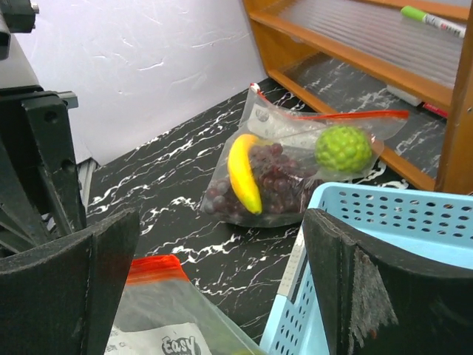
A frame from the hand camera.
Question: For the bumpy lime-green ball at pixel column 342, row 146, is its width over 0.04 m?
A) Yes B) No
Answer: A)

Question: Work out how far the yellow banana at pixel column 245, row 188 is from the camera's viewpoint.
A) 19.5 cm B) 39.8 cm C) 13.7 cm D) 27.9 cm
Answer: B)

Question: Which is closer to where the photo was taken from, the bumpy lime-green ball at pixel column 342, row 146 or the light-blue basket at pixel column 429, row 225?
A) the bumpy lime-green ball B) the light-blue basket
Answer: B)

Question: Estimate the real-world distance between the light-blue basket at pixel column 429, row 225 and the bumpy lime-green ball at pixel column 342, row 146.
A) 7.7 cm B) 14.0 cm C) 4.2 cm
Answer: B)

